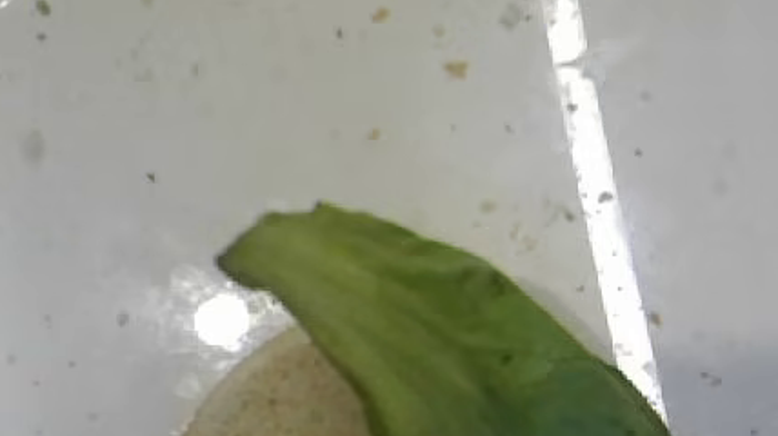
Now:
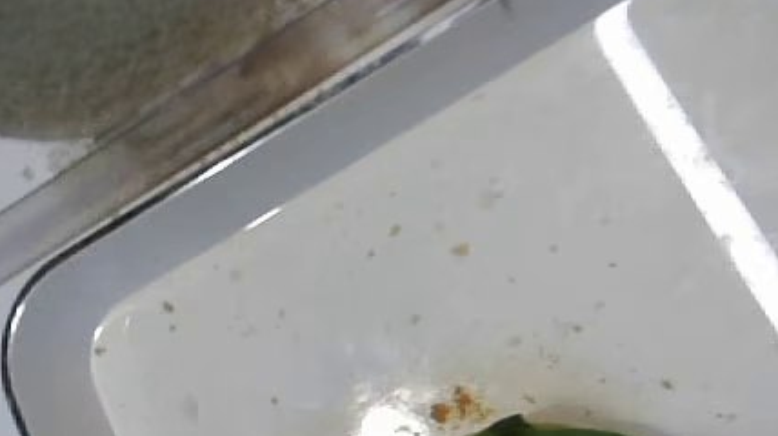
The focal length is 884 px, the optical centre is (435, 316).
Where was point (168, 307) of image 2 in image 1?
[43, 8]
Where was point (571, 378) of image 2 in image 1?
[541, 273]
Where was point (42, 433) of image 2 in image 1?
out of view
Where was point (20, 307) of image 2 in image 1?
out of view
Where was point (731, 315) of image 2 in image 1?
[754, 259]
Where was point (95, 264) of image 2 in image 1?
out of view
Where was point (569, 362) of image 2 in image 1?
[545, 253]
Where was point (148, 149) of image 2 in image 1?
out of view
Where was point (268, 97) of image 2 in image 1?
out of view
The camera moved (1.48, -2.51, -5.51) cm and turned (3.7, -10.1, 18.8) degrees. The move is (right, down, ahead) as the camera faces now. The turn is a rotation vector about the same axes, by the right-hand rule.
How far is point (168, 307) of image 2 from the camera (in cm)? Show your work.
Match in image 1: (43, 8)
Lens distortion: small
With the camera's turn undone = (43, 8) rotated by (-3.7, 10.1, -18.8) degrees = (158, 194)
Shift in y = 194 − 307 = -113 px
Pixels from centre = 194 − 316 = -122 px
Depth = (focal length × move down − pixels from centre × move ahead) ÷ shift = (884 × (-2.51) − (-122) × (-5.51)) ÷ (-113) = (-2218.84 − 672.22) ÷ (-113) = -2891.06 ÷ (-113) = 25.6 cm
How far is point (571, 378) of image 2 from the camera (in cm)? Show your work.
Match in image 1: (541, 273)
Lens distortion: small
With the camera's turn undone = (541, 273) rotated by (-3.7, 10.1, -18.8) degrees = (690, 270)
Shift in x = 690 − 571 = 119 px
Pixels from centre = 690 − 435 = 255 px
Depth = (focal length × move right − pixels from centre × move ahead) ÷ shift = (884 × 1.48 − 255 × (-5.51)) ÷ 119 = (1308.32 − (-1405.05)) ÷ 119 = 2713.37 ÷ 119 = 22.8 cm
